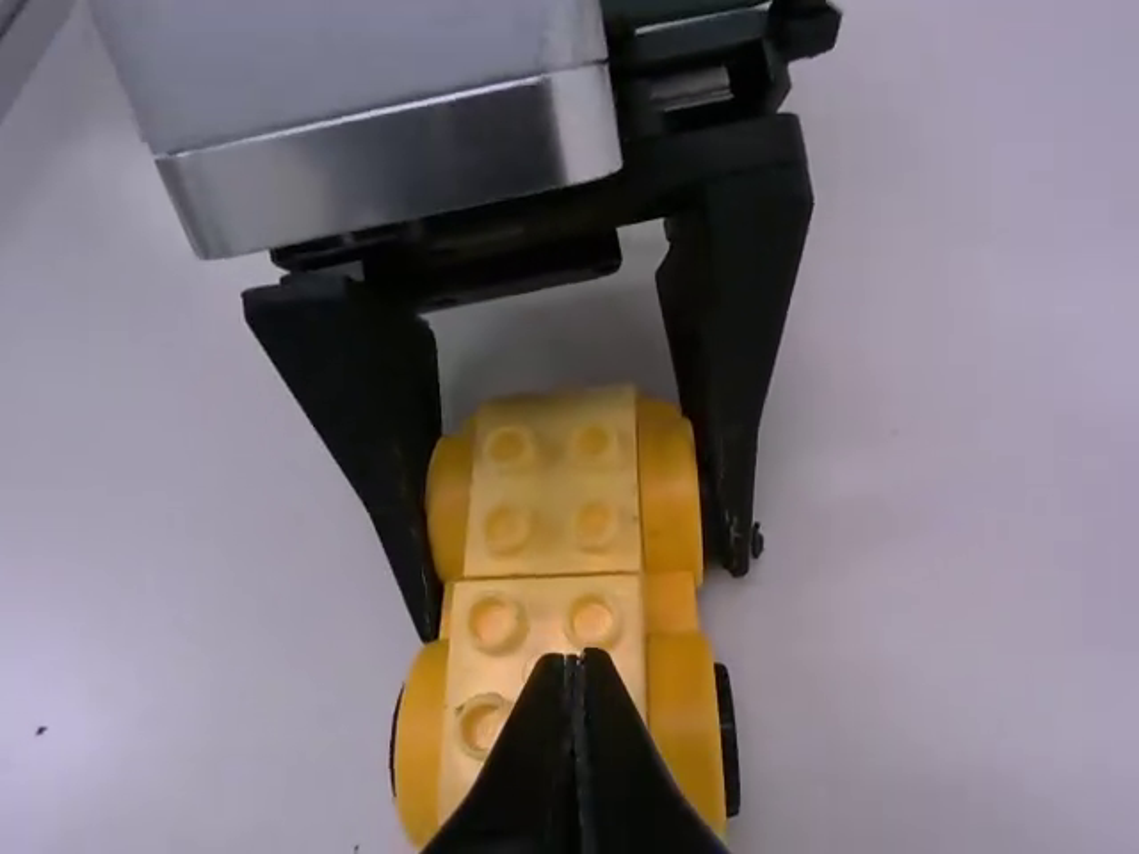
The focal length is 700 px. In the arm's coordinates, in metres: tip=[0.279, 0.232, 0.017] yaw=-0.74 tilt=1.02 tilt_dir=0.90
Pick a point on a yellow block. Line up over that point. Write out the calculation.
Yellow block: at (508, 621)
Going straight down, the gripper lands at: (608, 751)
Error right in the image ≈ -0.013 m
Error up in the image ≈ 0.015 m
Image right, in the arm's axes = (cos(yaw), sin(yaw)) = (cos(-0.74), sin(-0.74)) = (0.738, -0.674)
Image up, in the arm's axes = (-sin(yaw), cos(yaw)) = (0.674, 0.738)
Move = error right × image right + error up × image up = -0.013 × (0.738, -0.674) + 0.015 × (0.674, 0.738) = (0.001, 0.020) m
Target = tip + move = (0.279, 0.232) + (0.001, 0.020) = (0.280, 0.252) m
Length of the move = √(0.001² + 0.020²) = 0.02002 m
Already lined up (within 0.02 m)? 0.02002 ≥ 0.02, so no
